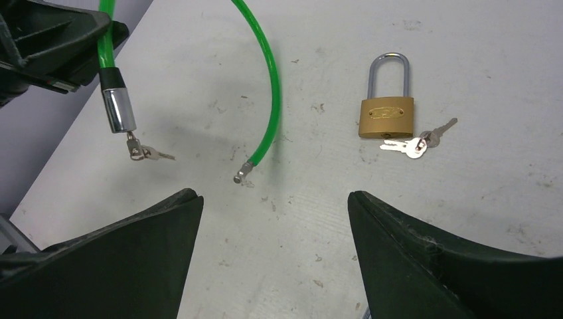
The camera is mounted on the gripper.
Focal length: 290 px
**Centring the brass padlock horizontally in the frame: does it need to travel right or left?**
left

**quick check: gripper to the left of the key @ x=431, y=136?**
yes

